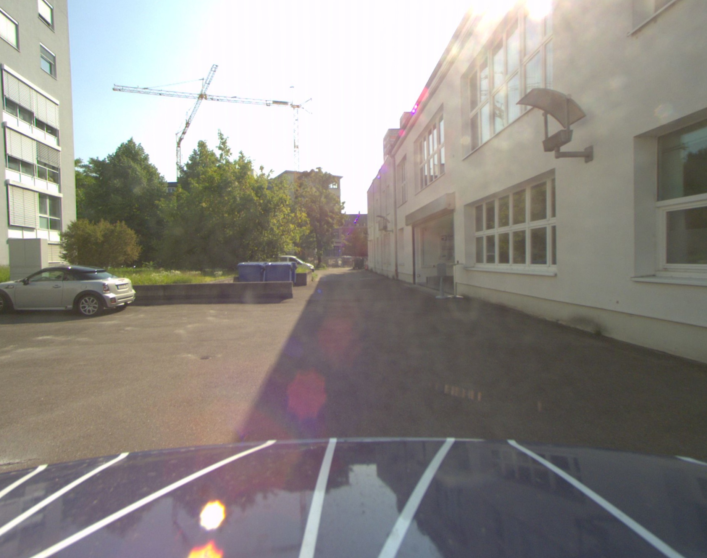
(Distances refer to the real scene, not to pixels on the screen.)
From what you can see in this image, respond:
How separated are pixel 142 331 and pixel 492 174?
32.0ft

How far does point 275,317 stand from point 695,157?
879 centimetres

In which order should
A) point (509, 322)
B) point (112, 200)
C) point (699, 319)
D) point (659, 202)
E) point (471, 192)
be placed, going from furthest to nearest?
point (112, 200), point (471, 192), point (509, 322), point (659, 202), point (699, 319)

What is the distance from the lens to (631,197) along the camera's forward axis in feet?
17.5

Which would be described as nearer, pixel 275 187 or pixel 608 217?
pixel 608 217

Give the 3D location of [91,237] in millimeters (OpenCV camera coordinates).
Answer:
(-14534, -2319, 18265)

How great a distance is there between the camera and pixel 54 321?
29.6ft

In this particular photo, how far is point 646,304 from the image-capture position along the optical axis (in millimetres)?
5222

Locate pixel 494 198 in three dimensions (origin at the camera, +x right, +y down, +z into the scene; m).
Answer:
(3.84, -2.23, 9.74)

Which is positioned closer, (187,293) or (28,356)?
(28,356)

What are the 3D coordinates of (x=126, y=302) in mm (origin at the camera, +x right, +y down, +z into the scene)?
(-6751, 700, 9948)

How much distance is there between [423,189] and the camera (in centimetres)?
1831

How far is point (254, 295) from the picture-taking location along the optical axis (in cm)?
1176

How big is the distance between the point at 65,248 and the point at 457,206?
20697 mm

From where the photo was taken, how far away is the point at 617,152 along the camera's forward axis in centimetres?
554

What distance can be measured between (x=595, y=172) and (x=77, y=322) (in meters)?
12.2

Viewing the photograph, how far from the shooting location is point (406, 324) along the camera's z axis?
8.29 meters

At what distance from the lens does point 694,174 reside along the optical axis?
6.06 m

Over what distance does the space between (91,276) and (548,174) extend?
39.0 ft

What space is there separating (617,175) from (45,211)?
27.7m

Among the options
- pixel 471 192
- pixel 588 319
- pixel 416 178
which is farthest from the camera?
pixel 416 178

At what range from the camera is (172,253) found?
1981cm
